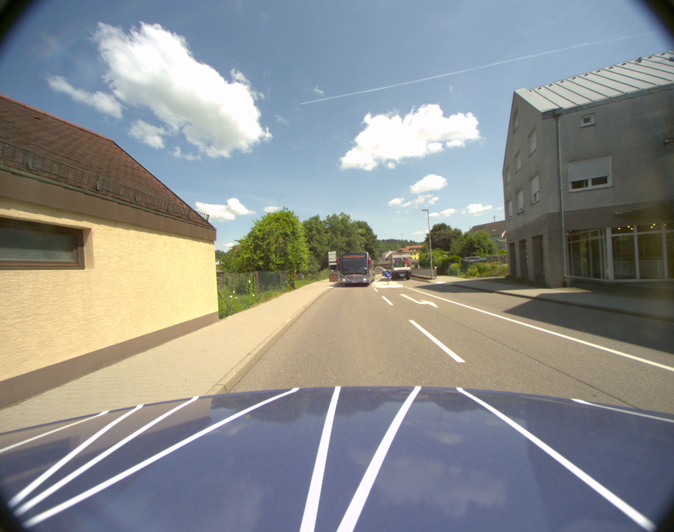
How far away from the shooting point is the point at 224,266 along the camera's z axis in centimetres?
4981

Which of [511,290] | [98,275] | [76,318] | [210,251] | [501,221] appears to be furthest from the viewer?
[501,221]

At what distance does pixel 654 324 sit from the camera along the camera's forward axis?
19.4 feet

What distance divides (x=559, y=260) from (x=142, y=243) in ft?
52.5

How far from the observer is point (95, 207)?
351cm

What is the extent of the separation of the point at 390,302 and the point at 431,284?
12.1 meters

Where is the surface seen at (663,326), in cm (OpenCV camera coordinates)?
(790, 141, 576)

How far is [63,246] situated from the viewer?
327 cm

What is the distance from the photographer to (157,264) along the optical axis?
15.3ft

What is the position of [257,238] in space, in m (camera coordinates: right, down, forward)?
(-5.44, -2.02, 15.99)

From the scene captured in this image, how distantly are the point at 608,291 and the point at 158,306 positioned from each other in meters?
16.3

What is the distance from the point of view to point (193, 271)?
5.74 metres

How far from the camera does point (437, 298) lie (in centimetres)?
1219

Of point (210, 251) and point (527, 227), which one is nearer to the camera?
point (210, 251)

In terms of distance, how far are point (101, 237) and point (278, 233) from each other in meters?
12.8

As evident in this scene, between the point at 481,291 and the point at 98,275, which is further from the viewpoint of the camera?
the point at 481,291

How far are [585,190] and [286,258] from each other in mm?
16338

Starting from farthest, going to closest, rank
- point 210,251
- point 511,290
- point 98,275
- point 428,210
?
point 428,210
point 511,290
point 210,251
point 98,275

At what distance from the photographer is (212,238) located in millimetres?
6439

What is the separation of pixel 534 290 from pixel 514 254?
24.2 feet

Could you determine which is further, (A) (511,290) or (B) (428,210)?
(B) (428,210)

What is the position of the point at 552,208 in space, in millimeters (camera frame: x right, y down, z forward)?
(10410, -2920, 11505)

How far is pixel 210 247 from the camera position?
21.2 ft
